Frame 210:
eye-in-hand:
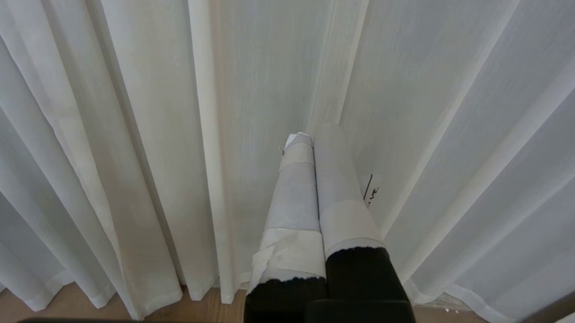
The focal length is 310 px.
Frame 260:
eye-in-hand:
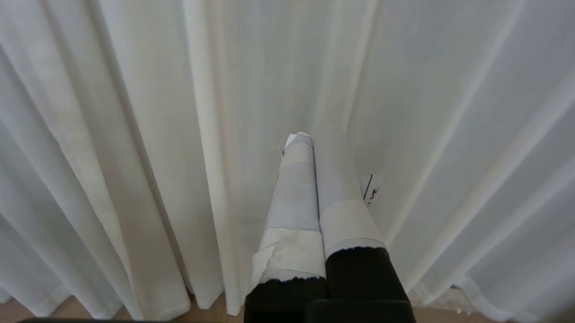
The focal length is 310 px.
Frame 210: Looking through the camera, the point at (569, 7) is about 40 cm away.
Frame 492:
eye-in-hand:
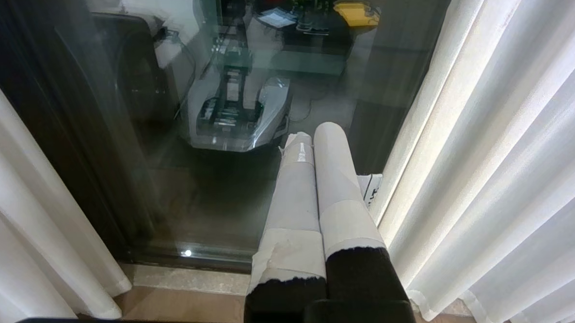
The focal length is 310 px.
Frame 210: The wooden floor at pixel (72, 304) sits 95 cm from the camera.
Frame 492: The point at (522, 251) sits 83 cm from the camera.
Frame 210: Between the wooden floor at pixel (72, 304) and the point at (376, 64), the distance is 110 cm.
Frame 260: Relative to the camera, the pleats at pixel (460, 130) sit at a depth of 55 cm.
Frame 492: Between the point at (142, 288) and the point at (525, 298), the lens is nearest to the point at (525, 298).
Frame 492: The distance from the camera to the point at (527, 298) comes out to 88 cm.
